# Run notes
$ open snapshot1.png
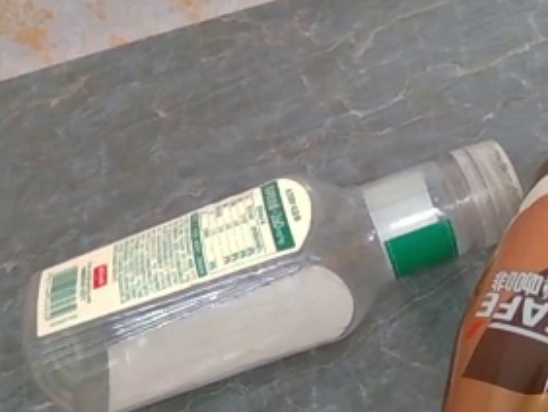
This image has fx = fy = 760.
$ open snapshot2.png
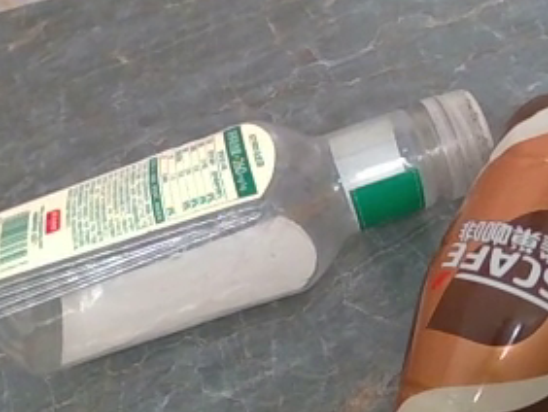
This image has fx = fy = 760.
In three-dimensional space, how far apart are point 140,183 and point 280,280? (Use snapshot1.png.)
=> As the crow flies, point 140,183 to point 280,280 is 19.4 cm.
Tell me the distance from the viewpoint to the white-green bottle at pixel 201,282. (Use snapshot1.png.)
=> The white-green bottle at pixel 201,282 lies at roughly 28.6 cm from the camera.
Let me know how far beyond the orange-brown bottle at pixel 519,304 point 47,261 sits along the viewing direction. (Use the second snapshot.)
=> From the camera, point 47,261 is more distant than the orange-brown bottle at pixel 519,304 by 6.4 cm.
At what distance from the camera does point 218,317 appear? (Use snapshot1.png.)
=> The photo places point 218,317 at a depth of 28.9 cm.
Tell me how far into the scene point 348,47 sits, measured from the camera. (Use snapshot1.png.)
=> Measured from the camera, point 348,47 is 46.4 cm away.
